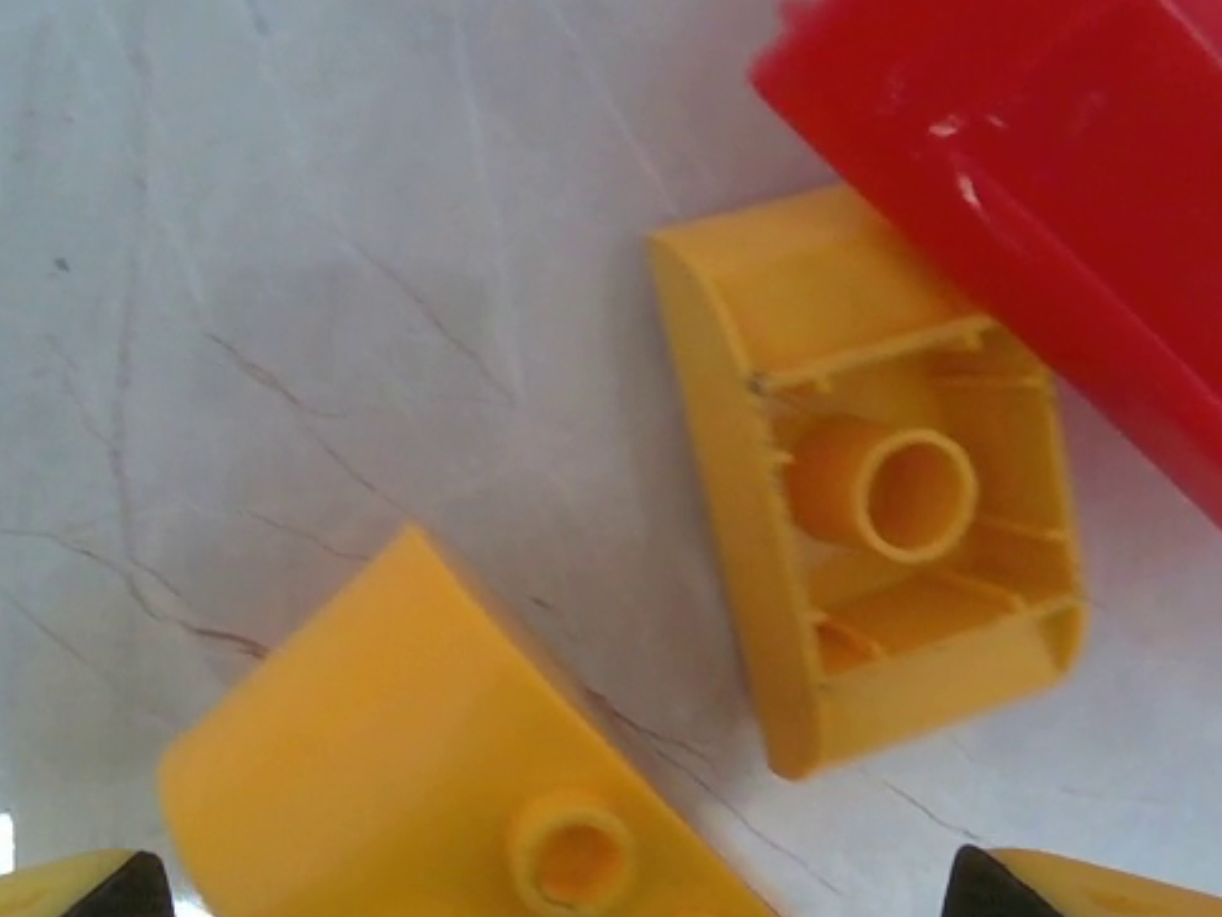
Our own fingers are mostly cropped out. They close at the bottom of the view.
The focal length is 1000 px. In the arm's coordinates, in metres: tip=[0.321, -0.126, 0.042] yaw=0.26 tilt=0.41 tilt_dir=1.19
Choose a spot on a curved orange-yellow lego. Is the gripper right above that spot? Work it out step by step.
Curved orange-yellow lego: at (491, 867)
Spot straight below the gripper: (559, 904)
Gap right in the image ≈ -0.007 m
Gap up in the image ≈ 0.008 m
Image right, in the arm's axes = (cos(yaw), sin(yaw)) = (cos(0.26), sin(0.26)) = (0.966, 0.257)
Image up, in the arm's axes = (-sin(yaw), cos(yaw)) = (-0.257, 0.966)
Move = gap right * image right + gap up * image up = -0.007 * (0.966, 0.257) + 0.008 * (-0.257, 0.966) = (-0.009, 0.006) m
Goal = tip + move = (0.321, -0.126) + (-0.009, 0.006) = (0.312, -0.120) m
Length of the move = sqrt((-0.009)^2 + 0.006^2) = 0.011 m
Lined up (within 0.02 m)? 0.011 < 0.02, so yes
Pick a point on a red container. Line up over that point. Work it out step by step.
Red container: at (1122, 223)
Spot straight below the gripper: (559, 904)
Gap right in the image ≈ 0.044 m
Gap up in the image ≈ 0.061 m
Image right, in the arm's axes = (cos(yaw), sin(yaw)) = (cos(0.26), sin(0.26)) = (0.966, 0.257)
Image up, in the arm's axes = (-sin(yaw), cos(yaw)) = (-0.257, 0.966)
Move = gap right * image right + gap up * image up = 0.044 * (0.966, 0.257) + 0.061 * (-0.257, 0.966) = (0.027, 0.070) m
Goal = tip + move = (0.321, -0.126) + (0.027, 0.070) = (0.348, -0.056) m
Length of the move = sqrt(0.027^2 + 0.070^2) = 0.075 m
Already lined up (within 0.02 m)? 0.075 >= 0.02, so no
